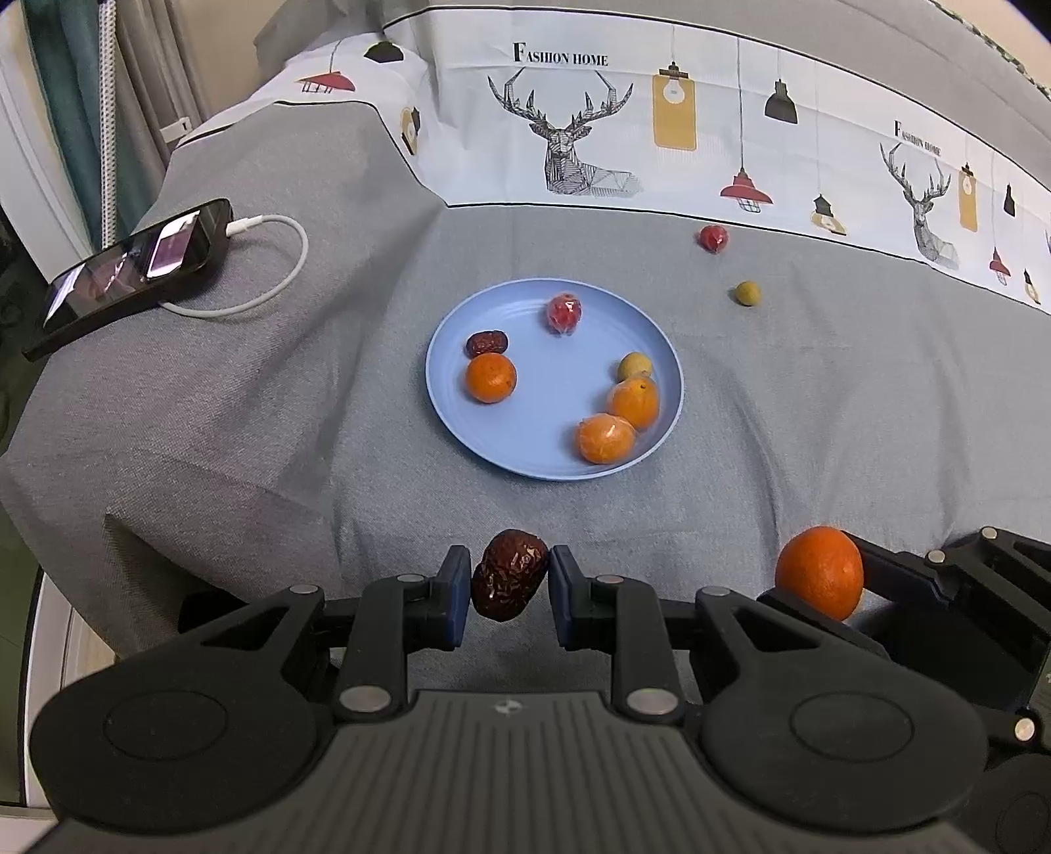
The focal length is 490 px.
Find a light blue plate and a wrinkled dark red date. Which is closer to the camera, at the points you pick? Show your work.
Light blue plate: at (544, 454), depth ≈ 35.1 cm
Wrinkled dark red date: at (510, 573), depth ≈ 13.6 cm
Depths: 13.6 < 35.1
Answer: wrinkled dark red date
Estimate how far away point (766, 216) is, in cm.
54.4
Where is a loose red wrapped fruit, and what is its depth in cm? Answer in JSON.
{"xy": [713, 237], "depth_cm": 48.2}
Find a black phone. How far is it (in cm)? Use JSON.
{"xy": [134, 267], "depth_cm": 21.2}
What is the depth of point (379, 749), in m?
0.050
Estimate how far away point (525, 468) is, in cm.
32.3
